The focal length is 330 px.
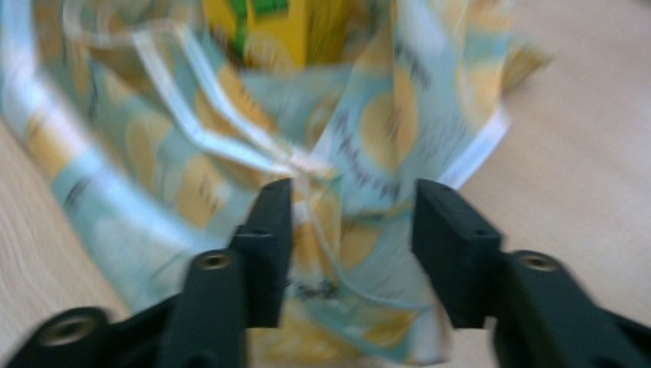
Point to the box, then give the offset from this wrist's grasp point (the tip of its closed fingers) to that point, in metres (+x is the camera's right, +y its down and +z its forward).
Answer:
(261, 19), offset (-0.038, -0.083, 0.042)

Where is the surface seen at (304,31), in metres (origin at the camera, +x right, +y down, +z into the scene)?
(-0.009, -0.070, 0.154)

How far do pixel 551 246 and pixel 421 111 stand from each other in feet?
0.315

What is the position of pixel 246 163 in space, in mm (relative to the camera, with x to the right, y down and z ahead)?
(-31, -8, 133)

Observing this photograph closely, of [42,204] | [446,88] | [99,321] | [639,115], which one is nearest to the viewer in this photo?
[99,321]

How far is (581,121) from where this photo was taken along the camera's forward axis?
0.622ft

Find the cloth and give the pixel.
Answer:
(338,223)

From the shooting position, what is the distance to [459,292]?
0.238 feet

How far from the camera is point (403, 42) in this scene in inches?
4.27

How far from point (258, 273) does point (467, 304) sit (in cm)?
4.6

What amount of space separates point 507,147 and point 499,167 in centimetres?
1.5

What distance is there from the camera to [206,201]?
12.5cm

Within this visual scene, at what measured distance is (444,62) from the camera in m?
0.114

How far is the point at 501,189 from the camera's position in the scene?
16.2 centimetres

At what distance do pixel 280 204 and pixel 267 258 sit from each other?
0.017 m

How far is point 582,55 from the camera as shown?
22.1 centimetres

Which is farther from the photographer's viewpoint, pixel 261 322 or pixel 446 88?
pixel 446 88

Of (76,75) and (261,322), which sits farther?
(76,75)

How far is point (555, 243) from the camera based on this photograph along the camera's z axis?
14.9cm
